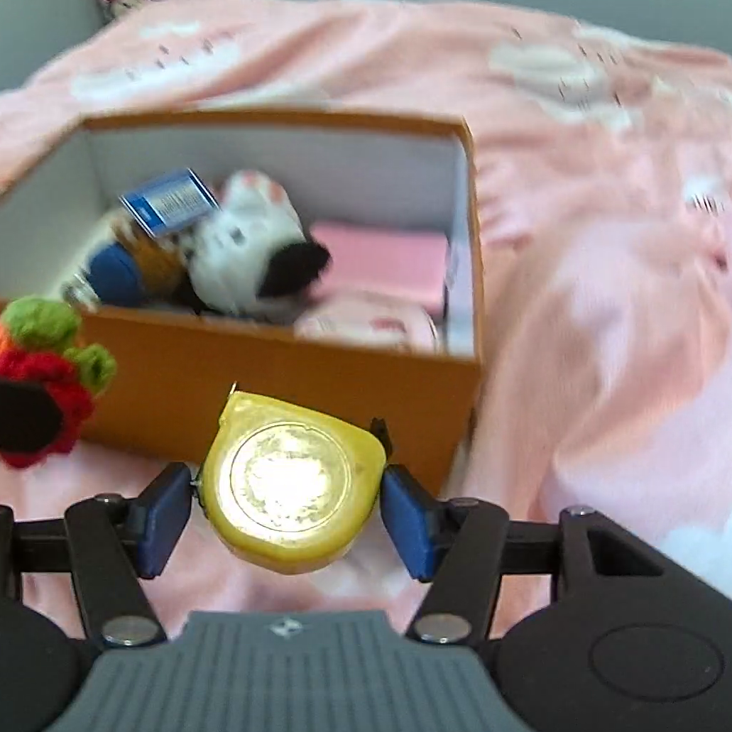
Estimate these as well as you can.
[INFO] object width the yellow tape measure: 1.8 inches.
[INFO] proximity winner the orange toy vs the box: The orange toy.
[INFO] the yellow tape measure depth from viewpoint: 5.2 inches.
